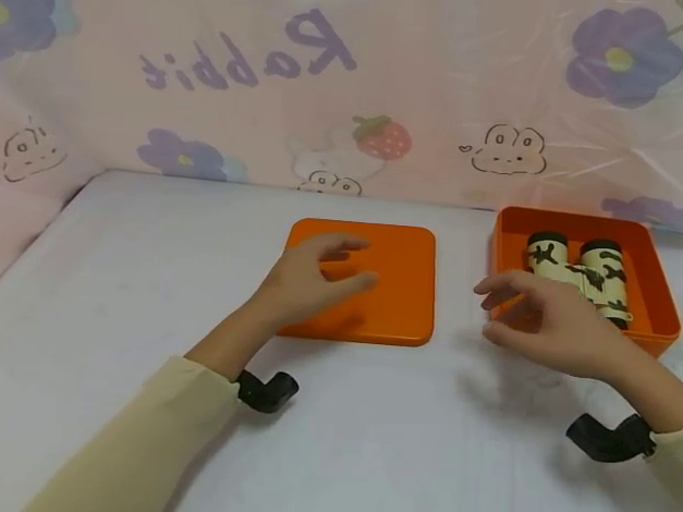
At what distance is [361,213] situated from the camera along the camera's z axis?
704mm

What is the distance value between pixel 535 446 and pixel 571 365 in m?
0.136

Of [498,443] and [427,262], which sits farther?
[427,262]

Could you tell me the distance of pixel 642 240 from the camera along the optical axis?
1.868ft

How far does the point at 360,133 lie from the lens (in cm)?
59.9

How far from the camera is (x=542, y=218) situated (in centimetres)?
60.8

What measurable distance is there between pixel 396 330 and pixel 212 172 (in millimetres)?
364

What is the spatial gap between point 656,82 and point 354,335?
411 mm

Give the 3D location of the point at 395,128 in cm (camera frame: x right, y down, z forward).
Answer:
(6.3, -16.6, 58.4)

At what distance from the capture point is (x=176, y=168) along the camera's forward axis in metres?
0.730

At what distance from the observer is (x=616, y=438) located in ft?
1.294

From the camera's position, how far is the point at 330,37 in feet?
1.596

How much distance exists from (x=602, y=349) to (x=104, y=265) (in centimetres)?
54.2

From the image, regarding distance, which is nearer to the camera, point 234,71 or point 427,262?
point 234,71

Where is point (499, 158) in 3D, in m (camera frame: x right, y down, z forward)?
(0.190, -0.130, 0.588)

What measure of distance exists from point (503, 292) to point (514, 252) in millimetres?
169

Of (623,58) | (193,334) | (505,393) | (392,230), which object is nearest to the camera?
(623,58)

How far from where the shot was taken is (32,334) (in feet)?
1.852

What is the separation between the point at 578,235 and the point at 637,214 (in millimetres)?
99

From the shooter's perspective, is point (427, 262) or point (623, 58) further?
point (427, 262)

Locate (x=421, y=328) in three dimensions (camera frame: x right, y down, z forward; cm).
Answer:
(8.7, 8.6, 55.5)

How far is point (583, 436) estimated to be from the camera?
0.400m

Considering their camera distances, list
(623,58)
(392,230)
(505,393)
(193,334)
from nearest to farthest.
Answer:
(623,58)
(505,393)
(193,334)
(392,230)
